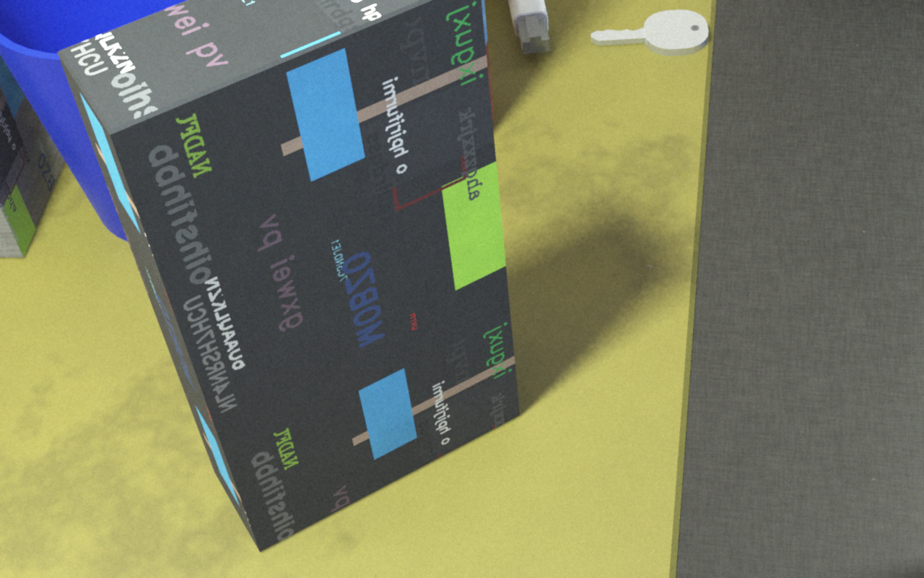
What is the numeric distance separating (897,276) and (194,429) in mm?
1146

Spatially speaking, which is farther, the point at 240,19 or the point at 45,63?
the point at 45,63

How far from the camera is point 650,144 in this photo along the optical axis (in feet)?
1.843

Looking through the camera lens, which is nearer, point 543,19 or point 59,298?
point 59,298

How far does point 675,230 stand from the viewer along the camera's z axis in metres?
0.528

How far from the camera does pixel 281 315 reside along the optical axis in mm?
384

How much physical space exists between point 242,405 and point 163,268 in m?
0.062

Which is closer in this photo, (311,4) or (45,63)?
(311,4)

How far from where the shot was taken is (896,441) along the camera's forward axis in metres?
1.345

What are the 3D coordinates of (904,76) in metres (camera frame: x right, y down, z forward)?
(0.537, -0.257, 1.700)

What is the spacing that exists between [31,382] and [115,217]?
0.073 metres

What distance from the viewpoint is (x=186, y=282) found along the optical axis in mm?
358

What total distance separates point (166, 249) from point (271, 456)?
0.095 metres

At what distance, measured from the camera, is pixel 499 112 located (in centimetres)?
58.3

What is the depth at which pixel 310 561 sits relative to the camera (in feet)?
1.457

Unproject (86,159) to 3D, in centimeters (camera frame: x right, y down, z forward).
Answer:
(-13.6, -4.7, 50.9)

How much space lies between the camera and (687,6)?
24.41 inches
